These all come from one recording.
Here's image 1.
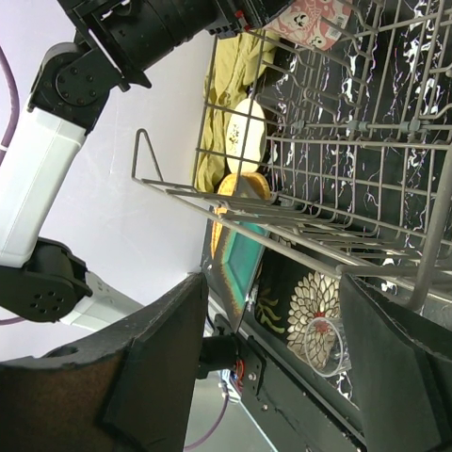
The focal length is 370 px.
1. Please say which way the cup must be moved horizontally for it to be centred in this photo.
Left
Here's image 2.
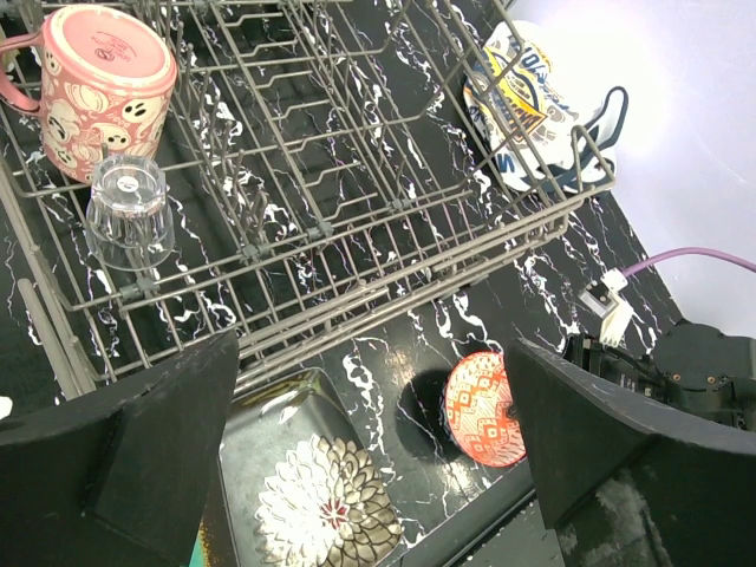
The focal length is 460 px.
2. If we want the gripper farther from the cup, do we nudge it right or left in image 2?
Right
